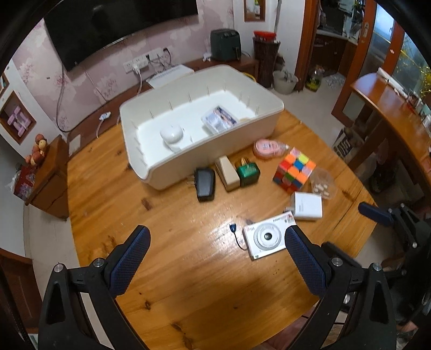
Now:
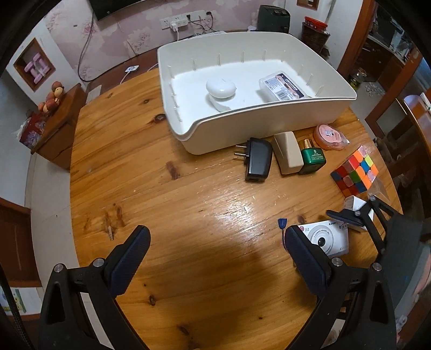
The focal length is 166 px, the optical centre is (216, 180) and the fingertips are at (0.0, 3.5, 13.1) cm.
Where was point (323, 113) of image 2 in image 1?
[256, 131]
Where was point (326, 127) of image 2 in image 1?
[262, 141]
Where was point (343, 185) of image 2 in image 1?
[285, 186]
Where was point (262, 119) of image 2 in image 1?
[202, 153]
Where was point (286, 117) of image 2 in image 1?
[221, 145]
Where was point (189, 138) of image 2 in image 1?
[150, 180]
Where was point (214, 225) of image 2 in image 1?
[182, 238]
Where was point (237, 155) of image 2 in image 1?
[189, 184]
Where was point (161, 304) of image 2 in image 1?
[155, 307]
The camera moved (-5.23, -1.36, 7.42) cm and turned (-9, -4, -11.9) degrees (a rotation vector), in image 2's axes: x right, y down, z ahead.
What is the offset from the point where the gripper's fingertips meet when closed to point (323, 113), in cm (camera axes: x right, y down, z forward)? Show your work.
Same point in image 1: (256, 131)
Lens distortion: too large to triangulate
Estimated depth ≈ 20.4 cm
Right of the camera ≈ 16.7 cm
Down from the camera ≈ -10.3 cm
From the fingertips = (right, down, depth) - fingertips = (16.7, -10.3, 20.4) - (0.0, 3.5, 13.1) = (16.7, -13.8, 7.3) cm
Between the fingers? no
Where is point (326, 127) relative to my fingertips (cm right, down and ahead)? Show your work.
Same point in image 1: (262, 141)
Lens distortion: too large to triangulate
Estimated depth ≈ 23.1 cm
Right of the camera ≈ 19.1 cm
Down from the camera ≈ -9.1 cm
From the fingertips = (right, down, depth) - fingertips = (19.1, -9.1, 23.1) - (0.0, 3.5, 13.1) = (19.1, -12.6, 10.0) cm
Between the fingers? no
